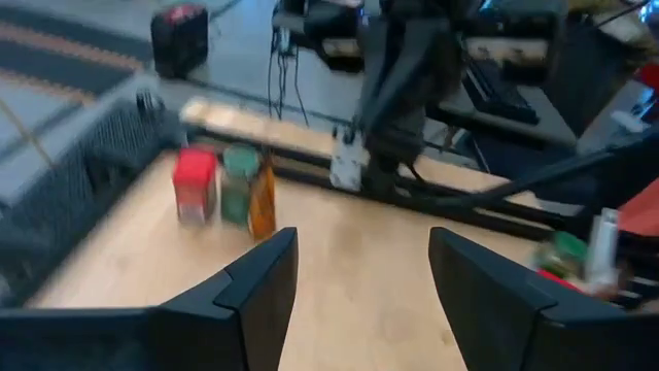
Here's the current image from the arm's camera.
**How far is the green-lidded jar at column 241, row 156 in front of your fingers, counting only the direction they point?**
0.312 meters

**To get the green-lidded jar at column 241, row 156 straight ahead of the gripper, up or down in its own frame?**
Down

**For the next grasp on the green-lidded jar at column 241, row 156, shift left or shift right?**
Left

